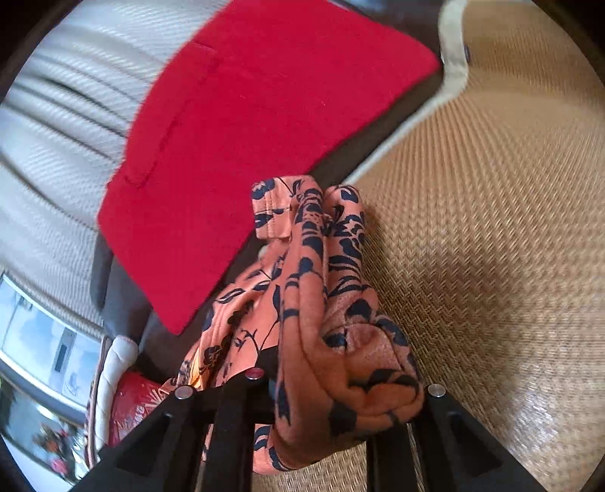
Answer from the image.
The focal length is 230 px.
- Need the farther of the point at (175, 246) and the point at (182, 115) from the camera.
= point at (175, 246)
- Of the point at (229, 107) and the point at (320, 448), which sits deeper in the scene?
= point at (229, 107)
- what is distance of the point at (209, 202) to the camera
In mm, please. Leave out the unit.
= 448
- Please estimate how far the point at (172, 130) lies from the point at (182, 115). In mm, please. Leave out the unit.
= 41
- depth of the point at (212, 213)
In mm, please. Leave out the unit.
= 455
